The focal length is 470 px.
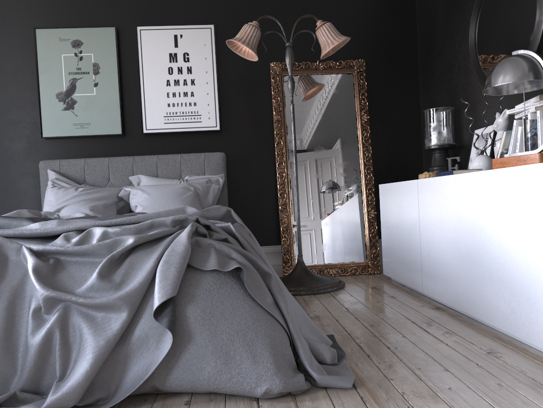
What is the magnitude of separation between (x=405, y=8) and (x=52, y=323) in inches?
181

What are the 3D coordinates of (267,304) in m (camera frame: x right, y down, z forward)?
(-0.02, 0.40, 2.07)

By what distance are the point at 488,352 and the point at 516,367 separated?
215 mm

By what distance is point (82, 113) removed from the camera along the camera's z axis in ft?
15.2

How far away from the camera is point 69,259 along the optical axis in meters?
2.11

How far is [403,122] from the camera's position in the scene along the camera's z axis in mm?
4944

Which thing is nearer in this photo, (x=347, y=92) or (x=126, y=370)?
(x=126, y=370)

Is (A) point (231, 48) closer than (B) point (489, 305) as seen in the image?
No

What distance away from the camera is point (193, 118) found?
4720mm

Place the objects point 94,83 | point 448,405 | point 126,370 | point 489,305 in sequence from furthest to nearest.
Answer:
point 94,83 → point 489,305 → point 126,370 → point 448,405

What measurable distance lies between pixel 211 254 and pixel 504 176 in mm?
1504

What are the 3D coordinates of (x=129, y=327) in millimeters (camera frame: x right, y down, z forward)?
(-582, 468, 1931)

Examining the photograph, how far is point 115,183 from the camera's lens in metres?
4.55

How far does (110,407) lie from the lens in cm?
180

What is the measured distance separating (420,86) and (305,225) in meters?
1.91

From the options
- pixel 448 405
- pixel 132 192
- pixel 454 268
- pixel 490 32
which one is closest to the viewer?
pixel 448 405

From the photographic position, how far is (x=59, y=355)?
6.12 ft

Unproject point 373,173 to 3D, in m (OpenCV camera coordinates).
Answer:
(1.07, -0.41, 4.93)

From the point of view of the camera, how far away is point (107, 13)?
184 inches

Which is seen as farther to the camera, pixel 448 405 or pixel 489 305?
pixel 489 305

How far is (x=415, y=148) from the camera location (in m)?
4.96

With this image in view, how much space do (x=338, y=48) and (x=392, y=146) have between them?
1.21 m

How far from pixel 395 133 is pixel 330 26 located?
1387 millimetres
